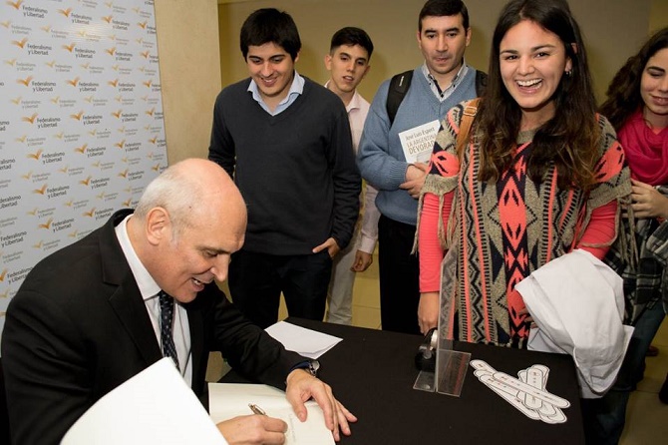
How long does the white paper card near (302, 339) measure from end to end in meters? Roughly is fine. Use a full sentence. Judging from the image, the white paper card near (302, 339) is about 0.2 m long.
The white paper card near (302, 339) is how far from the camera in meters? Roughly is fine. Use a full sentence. Seen from the camera, the white paper card near (302, 339) lies at a depth of 1.8 m.
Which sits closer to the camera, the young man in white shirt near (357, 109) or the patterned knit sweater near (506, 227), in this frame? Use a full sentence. Of the young man in white shirt near (357, 109) and the patterned knit sweater near (506, 227), the camera is closer to the patterned knit sweater.
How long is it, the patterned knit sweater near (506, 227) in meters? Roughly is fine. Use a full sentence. Measured end to end, the patterned knit sweater near (506, 227) is approximately 0.7 m.
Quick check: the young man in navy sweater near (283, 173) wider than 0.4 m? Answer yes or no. Yes
